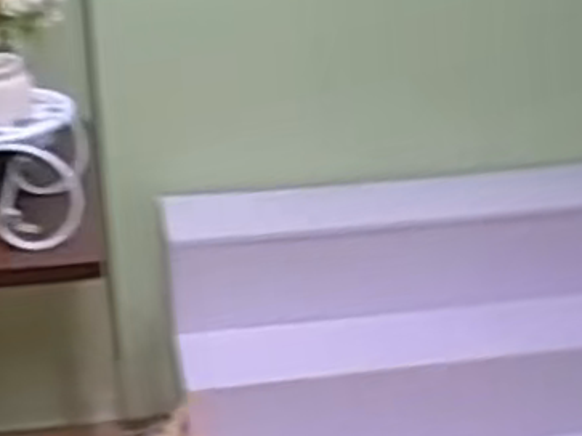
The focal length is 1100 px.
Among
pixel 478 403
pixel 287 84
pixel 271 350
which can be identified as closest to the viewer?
pixel 287 84

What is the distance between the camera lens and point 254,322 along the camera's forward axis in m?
2.79

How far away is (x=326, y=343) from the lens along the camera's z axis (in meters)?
2.81

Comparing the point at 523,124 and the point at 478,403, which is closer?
the point at 523,124

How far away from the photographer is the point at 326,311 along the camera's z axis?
2760 millimetres

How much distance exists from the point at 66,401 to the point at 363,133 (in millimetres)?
778

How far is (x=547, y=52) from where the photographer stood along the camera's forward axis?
227.7cm

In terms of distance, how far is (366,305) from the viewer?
2731 mm

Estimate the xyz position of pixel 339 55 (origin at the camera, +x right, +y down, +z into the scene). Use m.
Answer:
(0.091, -0.308, 2.104)

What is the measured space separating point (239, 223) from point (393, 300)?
42.2 centimetres

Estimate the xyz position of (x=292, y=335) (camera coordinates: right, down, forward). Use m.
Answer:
(0.004, 0.303, 2.828)

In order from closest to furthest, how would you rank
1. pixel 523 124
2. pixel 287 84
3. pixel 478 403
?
pixel 287 84
pixel 523 124
pixel 478 403

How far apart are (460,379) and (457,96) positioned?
680mm

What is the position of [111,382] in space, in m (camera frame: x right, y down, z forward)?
(-0.345, 0.316, 2.105)

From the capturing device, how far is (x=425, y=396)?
8.608 feet

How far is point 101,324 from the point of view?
2.12 m

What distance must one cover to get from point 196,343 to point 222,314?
0.10 metres

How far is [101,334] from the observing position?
2.12 m

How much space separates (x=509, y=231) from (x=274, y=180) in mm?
613

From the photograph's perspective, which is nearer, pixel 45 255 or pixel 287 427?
pixel 45 255

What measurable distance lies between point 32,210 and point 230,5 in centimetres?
59.6

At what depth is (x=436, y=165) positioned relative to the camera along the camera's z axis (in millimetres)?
2337

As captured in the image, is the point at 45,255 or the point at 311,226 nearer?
the point at 45,255
